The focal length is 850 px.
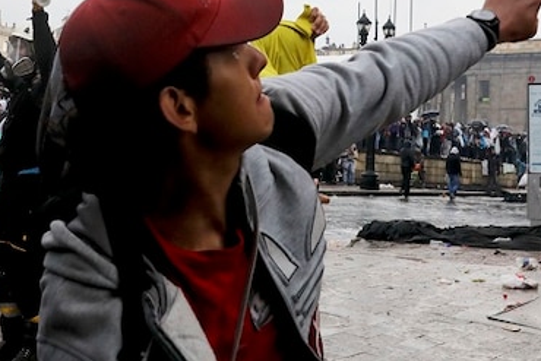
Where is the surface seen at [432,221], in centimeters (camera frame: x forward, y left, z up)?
(1797, -328, -80)

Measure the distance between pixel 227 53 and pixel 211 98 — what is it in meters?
0.10

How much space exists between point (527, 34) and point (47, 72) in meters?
2.78

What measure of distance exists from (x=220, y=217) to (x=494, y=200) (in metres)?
27.4

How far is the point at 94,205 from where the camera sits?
1.60 metres

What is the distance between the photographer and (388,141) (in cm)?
3747

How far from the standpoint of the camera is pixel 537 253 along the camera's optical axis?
12.3 m

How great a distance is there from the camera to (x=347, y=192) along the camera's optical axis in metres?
27.1

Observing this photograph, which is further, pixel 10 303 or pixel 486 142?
pixel 486 142

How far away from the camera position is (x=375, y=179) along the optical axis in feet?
92.7

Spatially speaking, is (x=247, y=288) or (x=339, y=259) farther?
(x=339, y=259)

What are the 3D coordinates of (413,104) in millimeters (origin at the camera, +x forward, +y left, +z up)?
(2081, -342, 186)

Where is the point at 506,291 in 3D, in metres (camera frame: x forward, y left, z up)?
(8.67, -2.28, -1.06)

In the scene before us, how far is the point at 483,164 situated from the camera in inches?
1627

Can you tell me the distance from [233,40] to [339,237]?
12.6 meters

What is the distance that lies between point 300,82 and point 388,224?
12.2 meters

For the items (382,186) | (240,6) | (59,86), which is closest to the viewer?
(240,6)

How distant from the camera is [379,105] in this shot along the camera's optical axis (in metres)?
2.07

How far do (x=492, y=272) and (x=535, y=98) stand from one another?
27.5ft

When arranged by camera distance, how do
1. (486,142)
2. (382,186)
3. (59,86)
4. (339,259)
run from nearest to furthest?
(59,86), (339,259), (382,186), (486,142)

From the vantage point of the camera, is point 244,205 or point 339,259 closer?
point 244,205

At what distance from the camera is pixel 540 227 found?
1440 centimetres

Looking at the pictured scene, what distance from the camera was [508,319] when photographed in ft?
24.1
